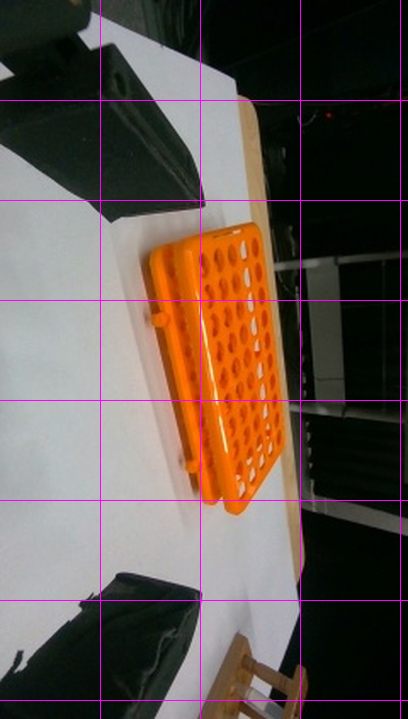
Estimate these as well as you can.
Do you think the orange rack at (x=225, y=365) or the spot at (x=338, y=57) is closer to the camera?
orange rack at (x=225, y=365)
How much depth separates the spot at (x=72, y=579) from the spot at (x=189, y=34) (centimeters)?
90
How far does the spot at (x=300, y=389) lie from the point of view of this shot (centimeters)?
238
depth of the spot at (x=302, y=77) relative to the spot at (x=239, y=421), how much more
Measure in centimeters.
84
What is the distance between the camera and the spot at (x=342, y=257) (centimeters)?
159
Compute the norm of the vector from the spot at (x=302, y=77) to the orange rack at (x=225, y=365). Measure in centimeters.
129
